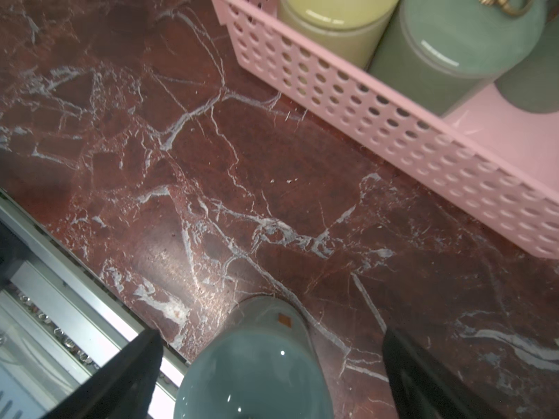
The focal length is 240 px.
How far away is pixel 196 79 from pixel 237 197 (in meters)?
0.120

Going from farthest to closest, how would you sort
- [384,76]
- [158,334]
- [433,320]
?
[433,320] → [384,76] → [158,334]

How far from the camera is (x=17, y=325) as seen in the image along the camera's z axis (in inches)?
7.97

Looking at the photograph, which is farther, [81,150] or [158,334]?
[81,150]

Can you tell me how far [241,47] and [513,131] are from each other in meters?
0.252

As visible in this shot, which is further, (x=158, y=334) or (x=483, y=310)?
(x=483, y=310)

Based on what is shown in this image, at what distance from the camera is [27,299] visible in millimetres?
206

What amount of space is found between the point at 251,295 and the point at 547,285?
0.250 metres

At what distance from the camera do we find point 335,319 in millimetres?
204

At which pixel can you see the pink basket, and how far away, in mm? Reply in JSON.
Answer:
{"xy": [377, 119], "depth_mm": 171}

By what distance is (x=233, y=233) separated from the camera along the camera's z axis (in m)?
0.213

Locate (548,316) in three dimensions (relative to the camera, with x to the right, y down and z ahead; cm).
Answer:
(22.1, 8.2, 20.3)

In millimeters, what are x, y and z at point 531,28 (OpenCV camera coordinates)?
(140, -94, 134)

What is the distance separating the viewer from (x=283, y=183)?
21.8 cm

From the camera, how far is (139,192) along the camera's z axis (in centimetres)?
21.8

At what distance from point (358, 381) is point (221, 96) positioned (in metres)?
0.267

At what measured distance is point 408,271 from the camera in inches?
8.18

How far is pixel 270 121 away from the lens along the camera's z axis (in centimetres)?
22.5
